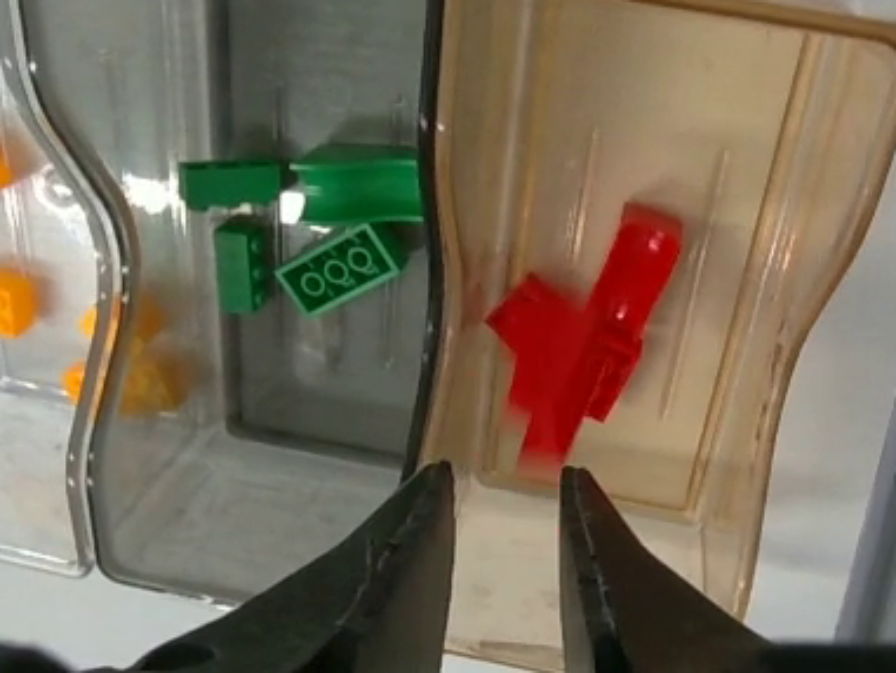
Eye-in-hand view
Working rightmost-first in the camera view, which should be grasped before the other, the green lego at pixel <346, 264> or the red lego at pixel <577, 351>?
the red lego
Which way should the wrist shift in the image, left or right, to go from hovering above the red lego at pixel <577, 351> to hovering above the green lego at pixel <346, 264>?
left
